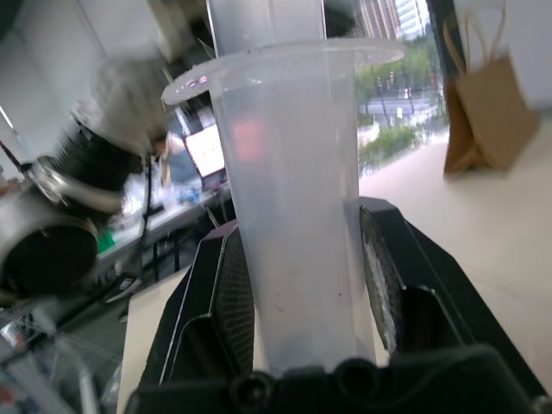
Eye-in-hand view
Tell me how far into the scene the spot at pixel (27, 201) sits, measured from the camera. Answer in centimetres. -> 24.1 centimetres or so.
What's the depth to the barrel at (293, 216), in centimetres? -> Roughly 8.3 centimetres from the viewpoint.
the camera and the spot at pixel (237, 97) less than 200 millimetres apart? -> Yes.
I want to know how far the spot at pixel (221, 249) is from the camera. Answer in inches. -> 3.1 inches or so.
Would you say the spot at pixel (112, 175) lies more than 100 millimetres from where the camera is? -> Yes.
